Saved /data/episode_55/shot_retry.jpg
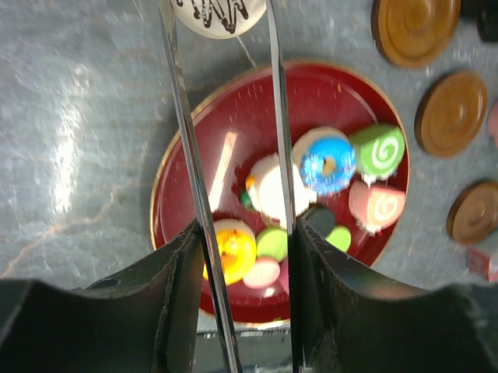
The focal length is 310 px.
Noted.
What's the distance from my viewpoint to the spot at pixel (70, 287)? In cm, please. 29.5 centimetres
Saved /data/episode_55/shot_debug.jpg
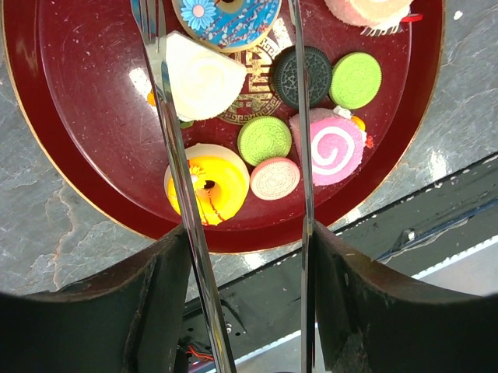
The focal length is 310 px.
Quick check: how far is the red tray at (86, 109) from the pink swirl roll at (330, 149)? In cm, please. 18.6 centimetres
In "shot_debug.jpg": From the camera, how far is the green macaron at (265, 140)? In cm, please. 25.2 centimetres
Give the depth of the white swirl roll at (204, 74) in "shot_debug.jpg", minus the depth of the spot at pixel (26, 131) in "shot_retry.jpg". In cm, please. -4.8 centimetres
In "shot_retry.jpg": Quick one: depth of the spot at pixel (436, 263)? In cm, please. 49.1 centimetres
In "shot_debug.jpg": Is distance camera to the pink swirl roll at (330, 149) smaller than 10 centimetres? no
